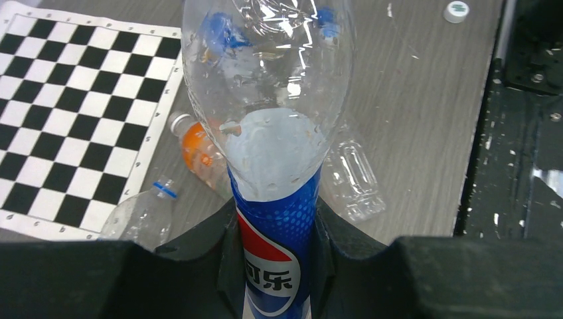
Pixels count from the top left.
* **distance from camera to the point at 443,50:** 40.3 centimetres
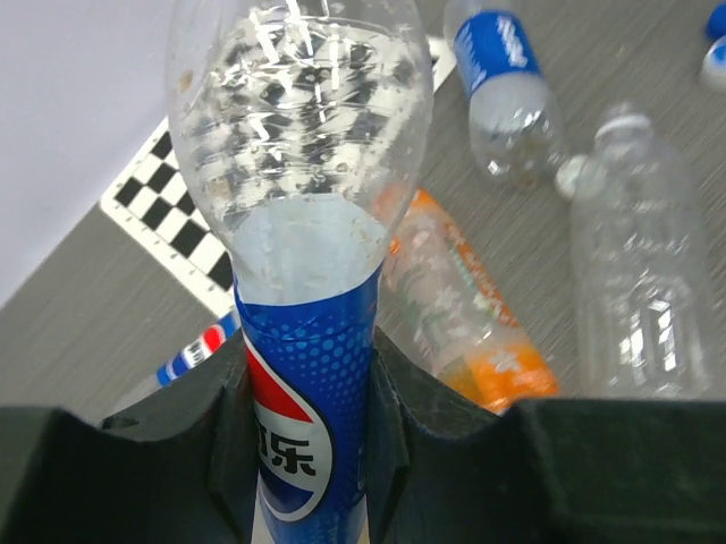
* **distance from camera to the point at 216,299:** 45.5 centimetres
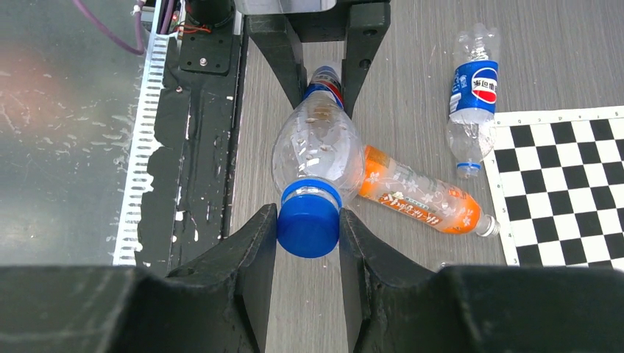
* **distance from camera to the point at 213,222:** 41.8 centimetres
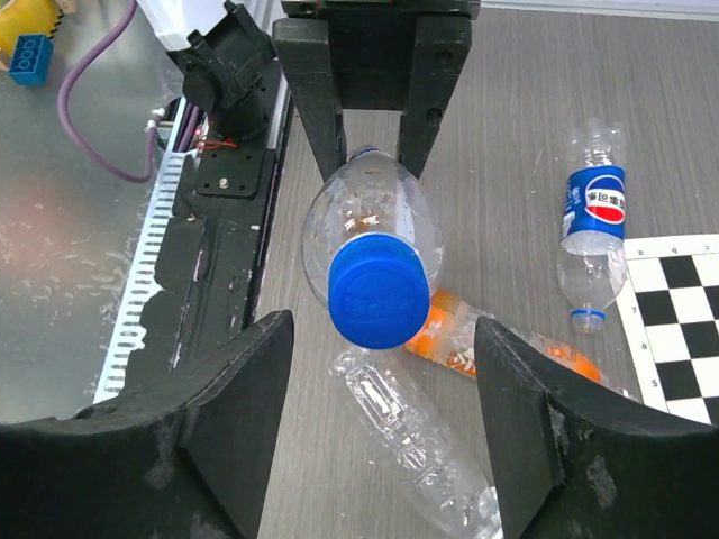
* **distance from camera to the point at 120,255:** 52.8 centimetres
